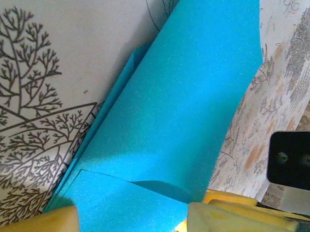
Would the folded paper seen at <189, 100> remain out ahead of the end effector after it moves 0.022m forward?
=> yes
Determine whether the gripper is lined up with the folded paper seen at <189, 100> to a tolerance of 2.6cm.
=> no
